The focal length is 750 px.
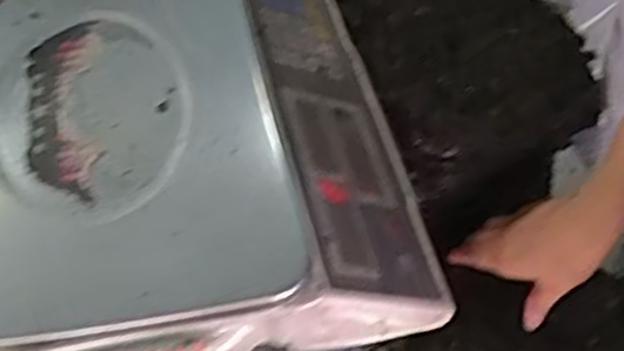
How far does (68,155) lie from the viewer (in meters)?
0.472

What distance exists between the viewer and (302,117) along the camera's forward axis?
21.55 inches

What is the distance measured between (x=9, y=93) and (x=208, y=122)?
14.5 cm

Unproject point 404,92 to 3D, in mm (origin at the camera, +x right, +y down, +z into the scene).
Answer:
(79, -74, 661)

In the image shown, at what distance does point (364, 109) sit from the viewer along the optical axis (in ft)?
1.962

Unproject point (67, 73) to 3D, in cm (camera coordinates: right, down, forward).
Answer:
(-17.4, -7.3, 51.5)

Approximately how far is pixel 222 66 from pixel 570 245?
291mm

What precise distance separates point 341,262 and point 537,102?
290 mm

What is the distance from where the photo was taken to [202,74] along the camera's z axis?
20.31 inches

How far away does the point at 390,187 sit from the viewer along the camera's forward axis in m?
0.554

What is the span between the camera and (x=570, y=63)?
692mm

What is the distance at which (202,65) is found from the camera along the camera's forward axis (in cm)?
52.1

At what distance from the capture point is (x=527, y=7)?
729mm

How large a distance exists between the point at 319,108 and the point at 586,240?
0.219 m

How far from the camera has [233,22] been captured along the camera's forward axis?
22.55 inches

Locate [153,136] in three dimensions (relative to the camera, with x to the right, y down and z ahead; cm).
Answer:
(-10.4, -2.6, 48.3)

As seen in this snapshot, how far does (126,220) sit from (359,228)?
15.1 cm

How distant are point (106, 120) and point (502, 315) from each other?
43.5 cm
